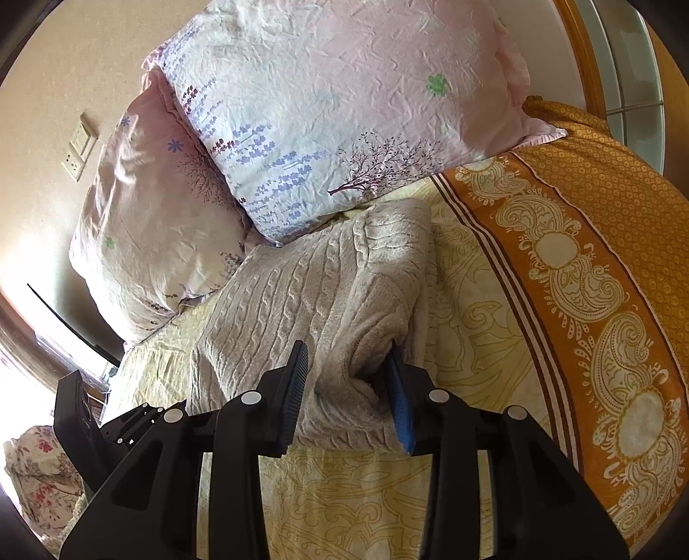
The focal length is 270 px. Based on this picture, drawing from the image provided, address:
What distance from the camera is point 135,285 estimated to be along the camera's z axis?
0.372m

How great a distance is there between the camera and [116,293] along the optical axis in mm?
380

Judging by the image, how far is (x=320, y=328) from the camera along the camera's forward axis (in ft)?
0.550

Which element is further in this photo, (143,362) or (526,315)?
(143,362)

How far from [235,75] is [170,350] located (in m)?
0.454

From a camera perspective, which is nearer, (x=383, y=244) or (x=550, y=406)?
(x=550, y=406)

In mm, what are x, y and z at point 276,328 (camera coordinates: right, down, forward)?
(-50, 36, 191)

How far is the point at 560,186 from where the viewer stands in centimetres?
18.6

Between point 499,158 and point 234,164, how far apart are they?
323 millimetres

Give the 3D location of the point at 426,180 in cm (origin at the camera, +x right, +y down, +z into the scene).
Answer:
(9.4, -11.4, 28.0)

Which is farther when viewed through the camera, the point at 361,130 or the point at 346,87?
the point at 361,130

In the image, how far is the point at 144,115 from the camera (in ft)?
0.834

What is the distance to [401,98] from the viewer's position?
0.208m

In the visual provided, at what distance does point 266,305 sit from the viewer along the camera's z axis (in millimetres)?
212

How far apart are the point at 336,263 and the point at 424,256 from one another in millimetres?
75

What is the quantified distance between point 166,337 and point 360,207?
45.5 cm

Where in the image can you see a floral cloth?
(38, 469)

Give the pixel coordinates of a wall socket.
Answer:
[79,146]

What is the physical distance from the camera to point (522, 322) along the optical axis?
0.146 meters
